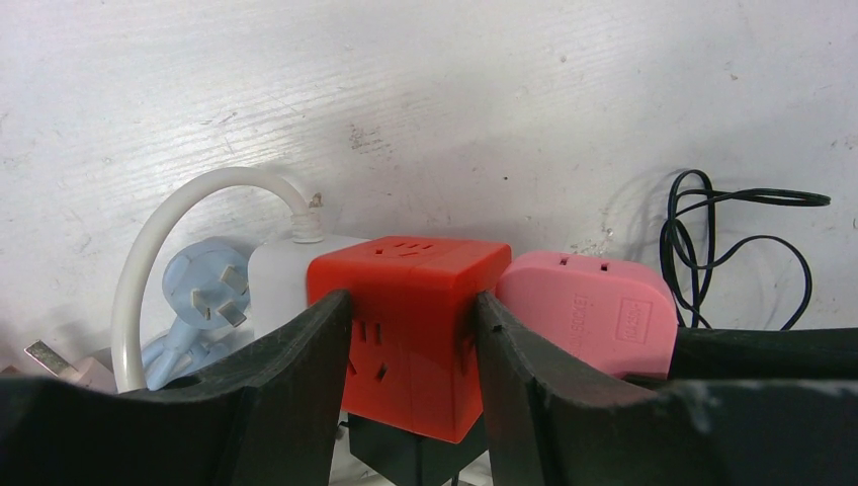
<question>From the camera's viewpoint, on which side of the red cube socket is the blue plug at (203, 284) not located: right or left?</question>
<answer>right</answer>
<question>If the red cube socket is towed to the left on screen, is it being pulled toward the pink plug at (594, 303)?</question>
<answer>no</answer>
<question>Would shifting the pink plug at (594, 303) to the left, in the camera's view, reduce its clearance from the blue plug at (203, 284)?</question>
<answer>yes</answer>
